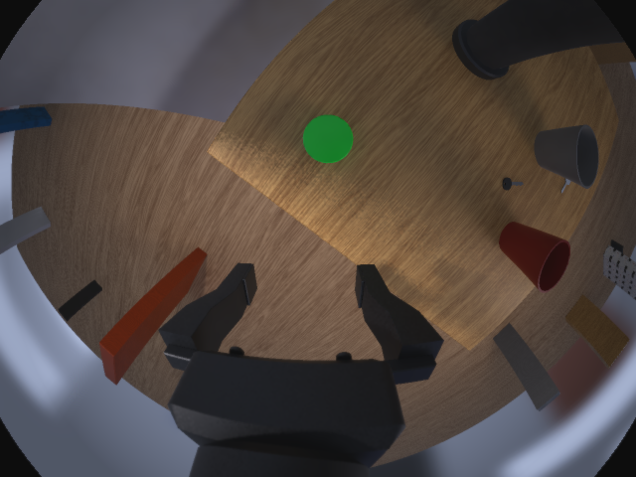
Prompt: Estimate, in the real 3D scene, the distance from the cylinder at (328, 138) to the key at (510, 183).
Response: 0.270 m

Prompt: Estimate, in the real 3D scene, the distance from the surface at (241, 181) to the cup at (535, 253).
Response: 1.146 m

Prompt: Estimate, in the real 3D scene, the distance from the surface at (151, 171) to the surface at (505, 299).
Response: 1.624 m

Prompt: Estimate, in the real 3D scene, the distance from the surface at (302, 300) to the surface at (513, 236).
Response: 1.210 m

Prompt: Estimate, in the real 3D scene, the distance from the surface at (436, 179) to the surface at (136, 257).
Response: 1.818 m

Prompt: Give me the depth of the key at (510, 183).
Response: 0.239 m

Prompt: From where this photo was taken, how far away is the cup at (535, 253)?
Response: 0.191 m

